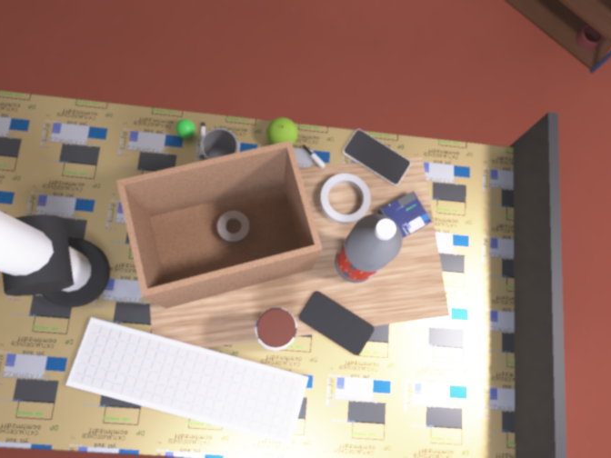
Prompt: Work out how far the jar at x=275, y=328 is from the camera's viewpoint. (Unit: inches)
Response: 39.1in.

Prompt: Quick one: depth of the keyboard at x=188, y=381? (Unit: inches)
Response: 42.5in.

Prompt: Guess how far the surface at x=376, y=306 is from the lens. (Unit: inches)
Response: 45.3in.

Prompt: Guess how far the surface at x=205, y=348 is from the lens. (Unit: inches)
Response: 43.2in.

Prompt: Camera-to-phone at x=336, y=323 range? (Unit: inches)
Response: 44.4in.

Prompt: What's the straight distance from the keyboard at x=188, y=381 over to the phone at x=336, y=323? (Unit: inches)
Response: 12.0in.

Prompt: For this image, determine the depth of the surface at x=183, y=231. (Unit: inches)
Response: 45.5in.

Prompt: What's the range from the camera to the surface at x=265, y=423? (Unit: inches)
Response: 42.2in.

